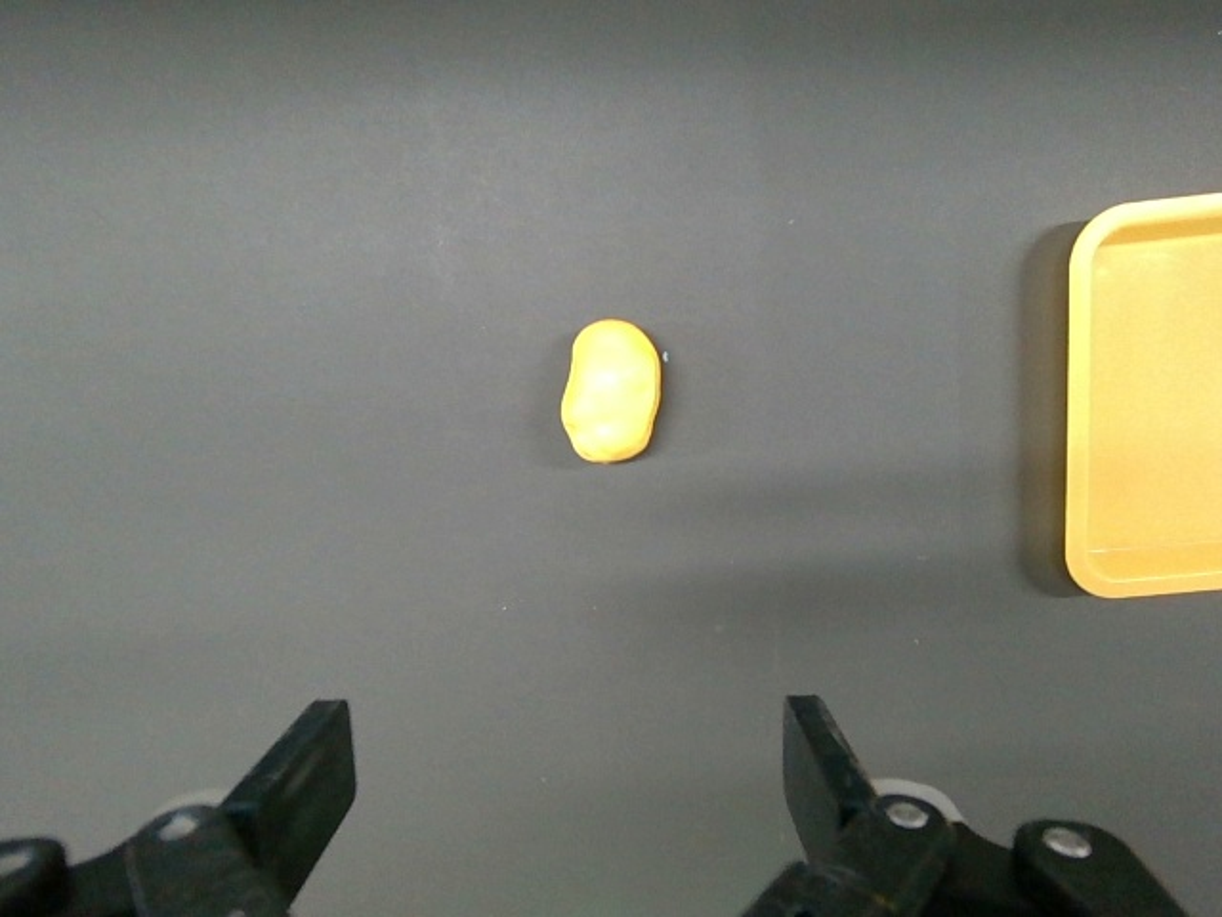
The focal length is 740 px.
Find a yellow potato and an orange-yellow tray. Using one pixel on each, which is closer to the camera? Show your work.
Yellow potato: pixel (613, 392), depth ≈ 46.2 cm
Orange-yellow tray: pixel (1142, 486), depth ≈ 51.7 cm
Comparison: 46.2 < 51.7
Closer: yellow potato
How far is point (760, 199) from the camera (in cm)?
49.2
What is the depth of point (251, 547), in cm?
54.4
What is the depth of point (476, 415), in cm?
52.3
